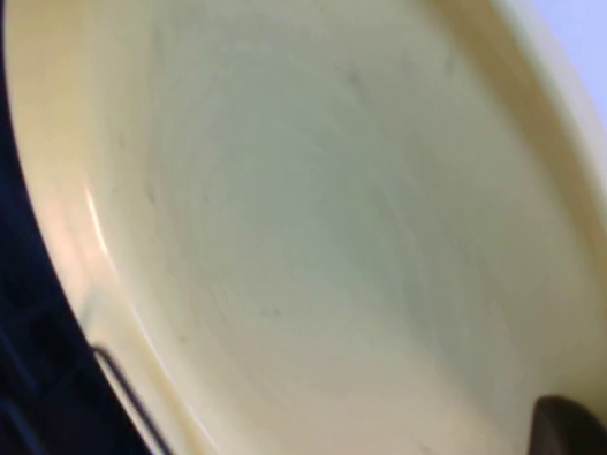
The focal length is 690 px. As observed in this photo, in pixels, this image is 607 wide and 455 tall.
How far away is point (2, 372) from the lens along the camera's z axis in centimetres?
30.9

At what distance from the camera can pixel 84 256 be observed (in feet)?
0.730

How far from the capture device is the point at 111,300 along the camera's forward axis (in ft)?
0.734

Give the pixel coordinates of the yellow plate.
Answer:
[328, 234]

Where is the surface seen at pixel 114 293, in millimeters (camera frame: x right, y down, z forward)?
(-60, 21, 224)

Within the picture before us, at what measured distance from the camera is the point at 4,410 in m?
0.304

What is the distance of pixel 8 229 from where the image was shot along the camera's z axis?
0.334 metres

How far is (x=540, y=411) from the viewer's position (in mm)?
110

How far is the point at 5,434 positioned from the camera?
300 mm

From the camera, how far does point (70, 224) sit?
0.222 meters

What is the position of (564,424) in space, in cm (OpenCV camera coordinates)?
(3.8, 2.9, 10.0)
